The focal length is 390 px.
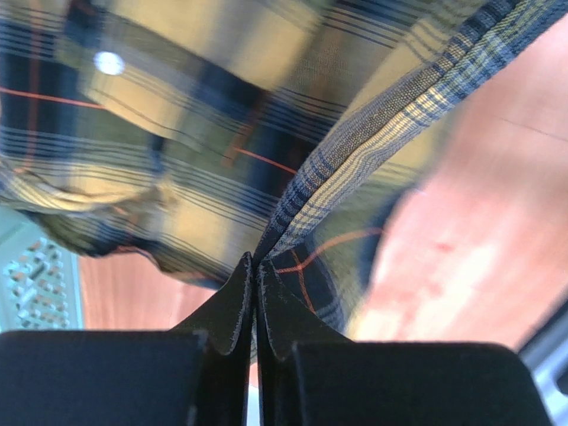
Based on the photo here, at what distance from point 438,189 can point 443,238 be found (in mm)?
38

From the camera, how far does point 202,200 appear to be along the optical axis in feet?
0.859

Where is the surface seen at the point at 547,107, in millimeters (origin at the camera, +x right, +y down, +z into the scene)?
(139, -55, 212)

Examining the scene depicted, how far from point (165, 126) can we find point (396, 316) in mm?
220

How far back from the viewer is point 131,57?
20.9 cm

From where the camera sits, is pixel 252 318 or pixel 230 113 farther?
pixel 230 113

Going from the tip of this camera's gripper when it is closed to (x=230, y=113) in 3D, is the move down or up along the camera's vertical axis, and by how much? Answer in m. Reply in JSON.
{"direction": "up", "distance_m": 0.080}

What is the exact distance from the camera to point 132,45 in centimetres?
20.6

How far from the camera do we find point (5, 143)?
226mm

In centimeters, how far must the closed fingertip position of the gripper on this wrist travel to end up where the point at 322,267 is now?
11.7

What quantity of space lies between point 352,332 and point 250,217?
133 millimetres

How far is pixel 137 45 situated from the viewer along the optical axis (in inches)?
8.10

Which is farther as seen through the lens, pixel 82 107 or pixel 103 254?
pixel 103 254

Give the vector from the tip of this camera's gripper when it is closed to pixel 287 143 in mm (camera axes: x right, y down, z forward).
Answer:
(13, -62, 85)

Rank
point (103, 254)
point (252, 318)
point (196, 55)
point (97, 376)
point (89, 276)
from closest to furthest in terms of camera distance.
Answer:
point (97, 376) < point (252, 318) < point (196, 55) < point (103, 254) < point (89, 276)

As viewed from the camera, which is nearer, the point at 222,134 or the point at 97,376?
the point at 97,376

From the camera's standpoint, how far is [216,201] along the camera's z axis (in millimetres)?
259

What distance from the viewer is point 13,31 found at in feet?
0.693

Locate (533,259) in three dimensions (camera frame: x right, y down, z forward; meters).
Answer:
(0.163, 0.031, 0.260)

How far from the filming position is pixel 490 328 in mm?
296

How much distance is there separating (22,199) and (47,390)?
26.1 centimetres

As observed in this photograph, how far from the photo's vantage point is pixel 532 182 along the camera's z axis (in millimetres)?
233

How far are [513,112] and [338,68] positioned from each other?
97mm

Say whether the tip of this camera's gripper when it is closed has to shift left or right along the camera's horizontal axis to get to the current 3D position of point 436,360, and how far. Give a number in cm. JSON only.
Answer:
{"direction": "right", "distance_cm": 2.4}

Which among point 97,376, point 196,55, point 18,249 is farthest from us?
point 18,249

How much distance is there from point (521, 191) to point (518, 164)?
18 mm

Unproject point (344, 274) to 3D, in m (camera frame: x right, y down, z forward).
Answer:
(0.041, 0.043, 0.271)
